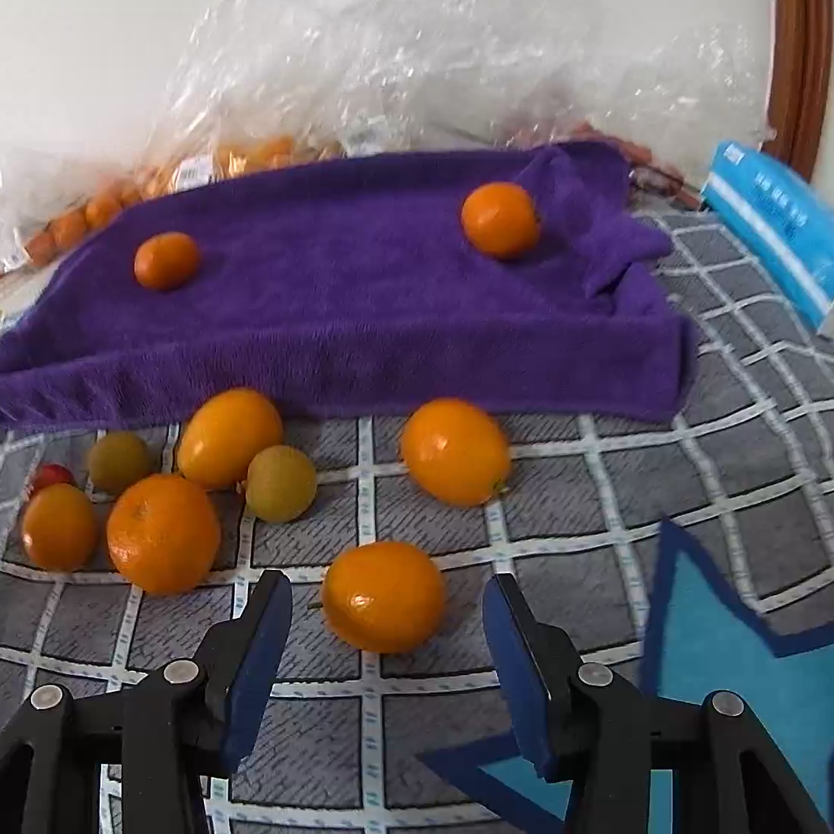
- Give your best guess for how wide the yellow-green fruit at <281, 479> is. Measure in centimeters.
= 2.3
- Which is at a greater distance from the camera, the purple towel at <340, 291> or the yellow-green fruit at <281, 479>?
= purple towel
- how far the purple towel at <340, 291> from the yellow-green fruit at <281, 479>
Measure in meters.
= 0.121
